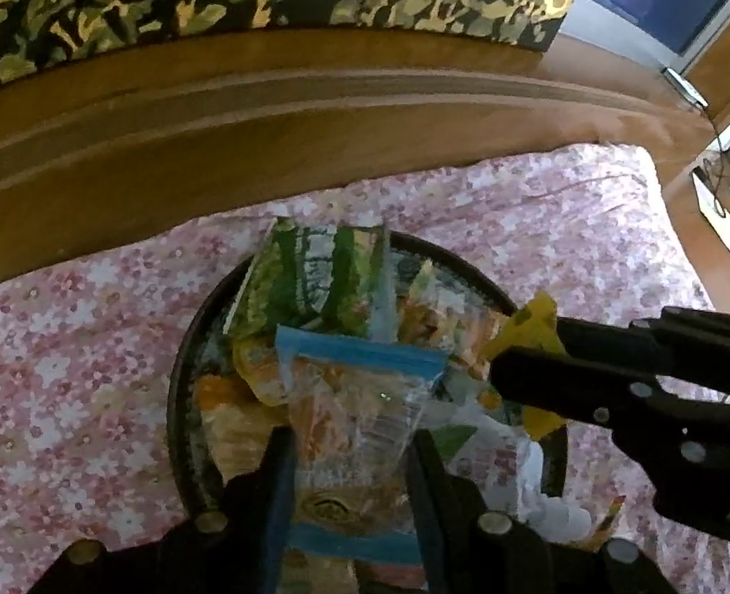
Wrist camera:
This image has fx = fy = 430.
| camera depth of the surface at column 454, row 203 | 8.9 inches. |
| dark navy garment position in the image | Can't see any dark navy garment. |
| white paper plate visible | No. |
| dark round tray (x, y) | column 181, row 413 |
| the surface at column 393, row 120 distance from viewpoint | 7.1 inches. |
